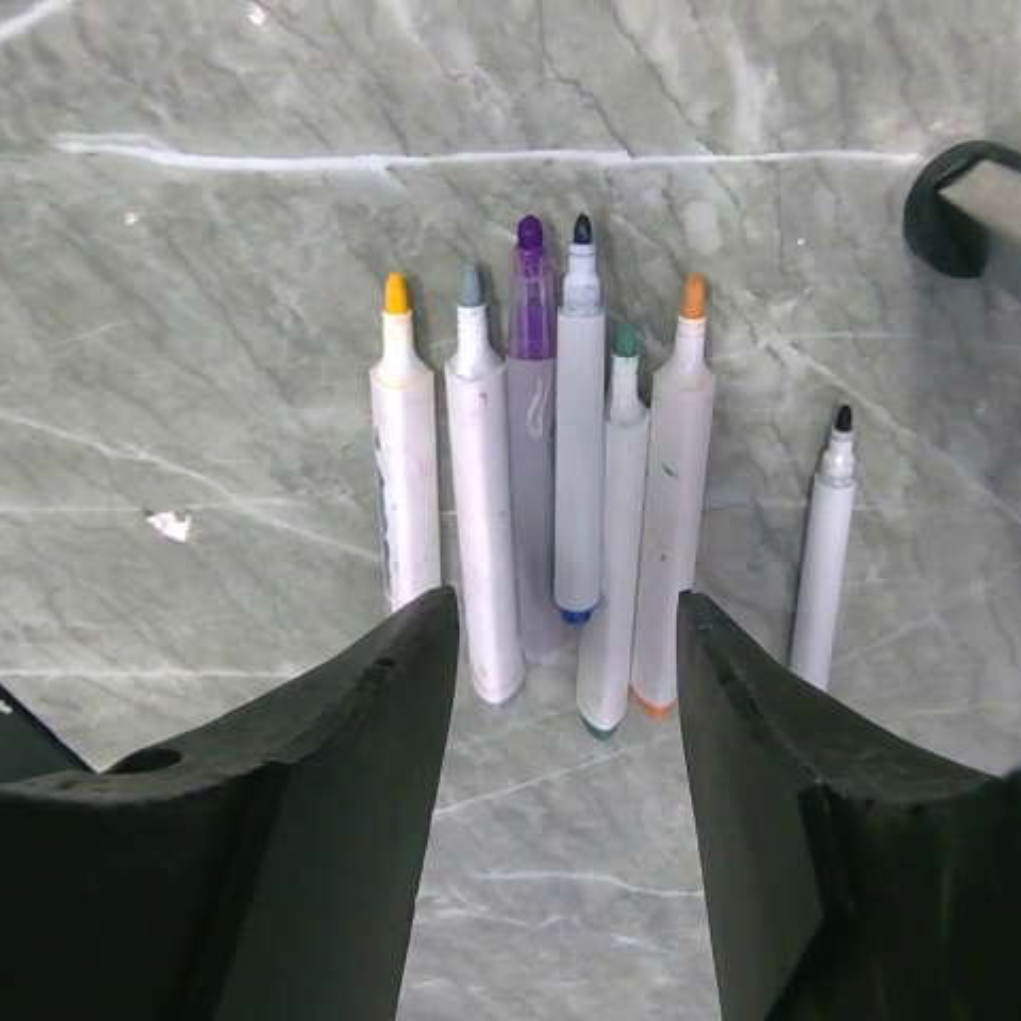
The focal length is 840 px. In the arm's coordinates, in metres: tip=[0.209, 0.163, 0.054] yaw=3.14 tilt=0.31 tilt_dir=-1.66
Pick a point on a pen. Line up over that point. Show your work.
Pen: pixel (579, 483)
Where the gripper would land: (564, 515)
Offset right in the image ≈ 0.003 m
Offset up in the image ≈ 0.007 m
Image right, in the arm's axes = (cos(yaw), sin(yaw)) = (cos(3.14), sin(3.14)) = (-1.000, 0.002)
Image up, in the arm's axes = (-sin(yaw), cos(yaw)) = (-0.002, -1.000)
Move = offset right * image right + offset up * image up = 0.003 * (-1.000, 0.002) + 0.007 * (-0.002, -1.000) = (-0.003, -0.007) m
New position = tip + move = (0.209, 0.163) + (-0.003, -0.007) = (0.206, 0.156) m
Distance to move = sqrt((-0.003)^2 + (-0.007)^2) = 0.008 m
Lined up before the move (within 0.02 m)? 0.008 < 0.02, so yes
